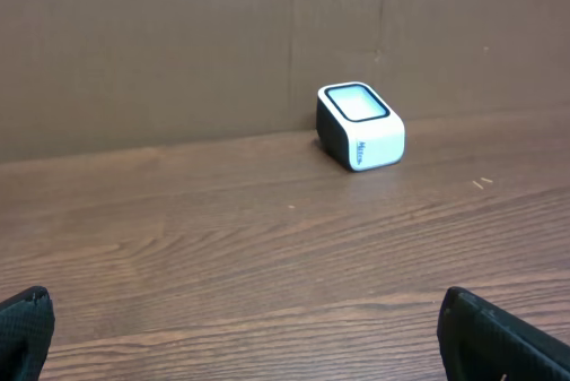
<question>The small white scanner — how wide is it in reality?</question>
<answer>Around 11.2 centimetres.</answer>
